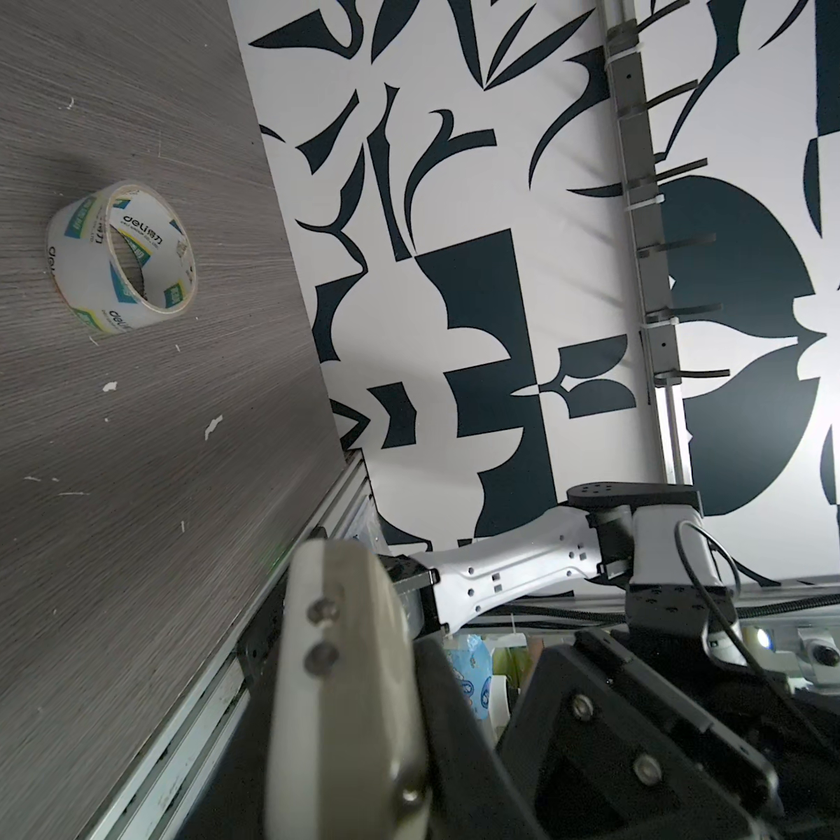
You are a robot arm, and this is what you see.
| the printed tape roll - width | 4 inches. |
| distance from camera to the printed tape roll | 12 inches. |
